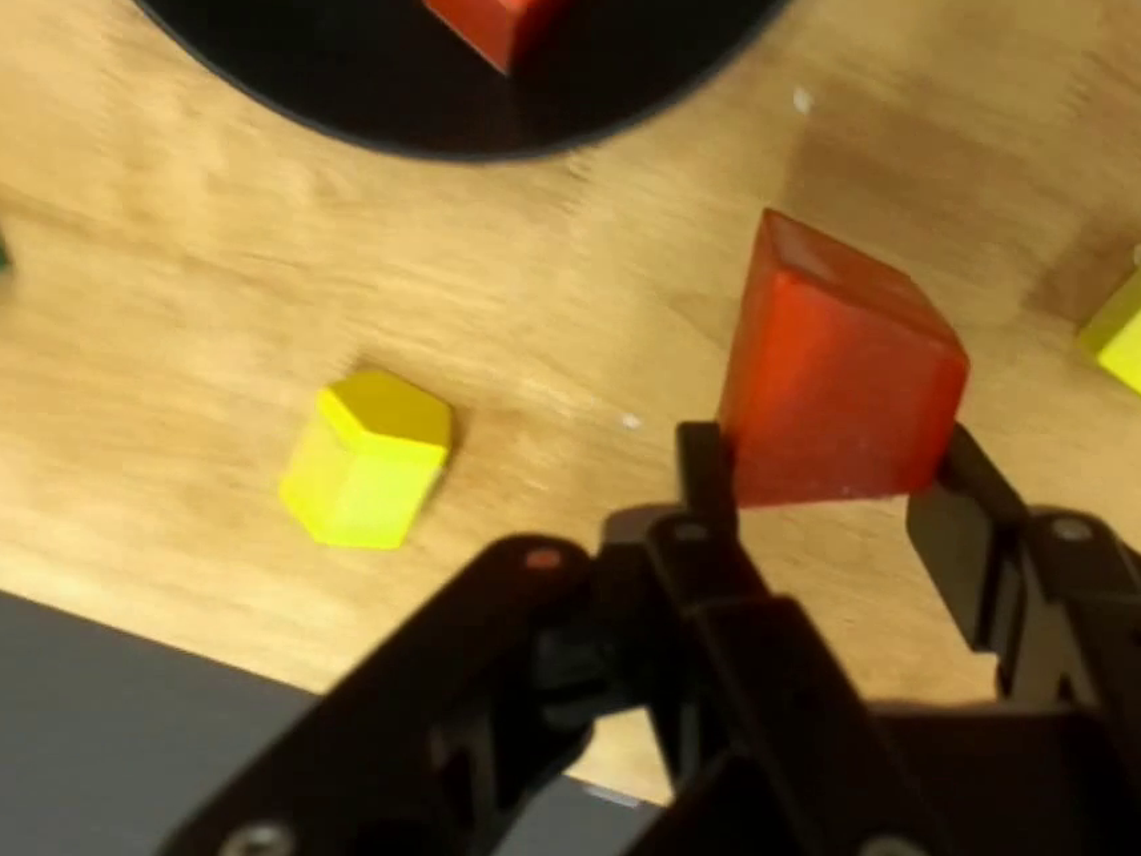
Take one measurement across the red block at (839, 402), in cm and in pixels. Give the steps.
True size ≈ 4.1 cm
Edge pixels: (817, 500), (873, 260)
Size in the image = sqrt((873 - 817)^2 + (500 - 260)^2) = 246 px
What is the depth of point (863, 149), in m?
0.267
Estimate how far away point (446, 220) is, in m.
0.282
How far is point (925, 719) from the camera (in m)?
0.094
